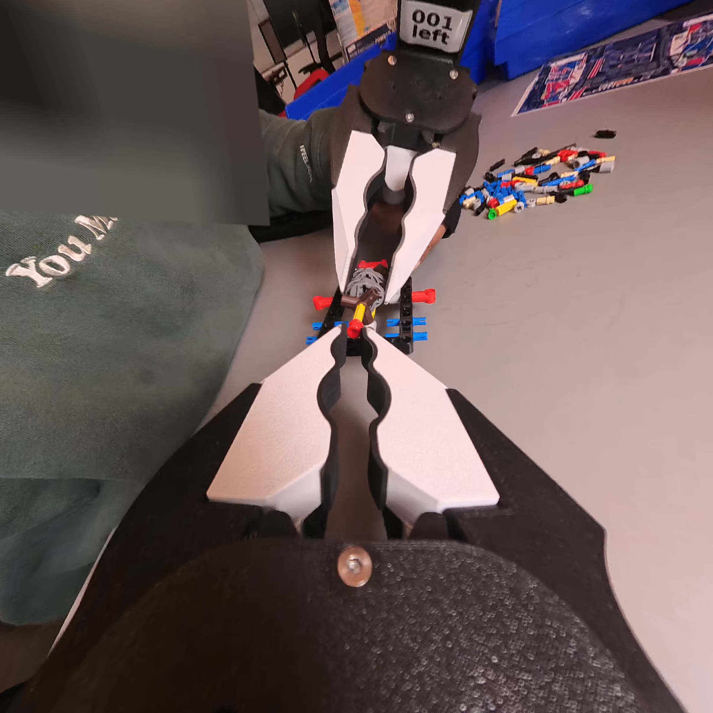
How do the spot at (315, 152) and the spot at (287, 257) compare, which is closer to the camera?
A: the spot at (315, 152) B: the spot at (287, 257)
A
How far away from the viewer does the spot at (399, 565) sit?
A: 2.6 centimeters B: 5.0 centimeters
B
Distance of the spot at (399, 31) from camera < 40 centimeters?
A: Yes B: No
A
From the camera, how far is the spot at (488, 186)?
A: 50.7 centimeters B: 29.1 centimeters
B
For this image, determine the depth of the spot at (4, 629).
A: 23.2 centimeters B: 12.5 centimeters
A
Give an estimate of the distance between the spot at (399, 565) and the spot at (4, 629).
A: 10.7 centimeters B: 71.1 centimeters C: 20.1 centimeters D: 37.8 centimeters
D
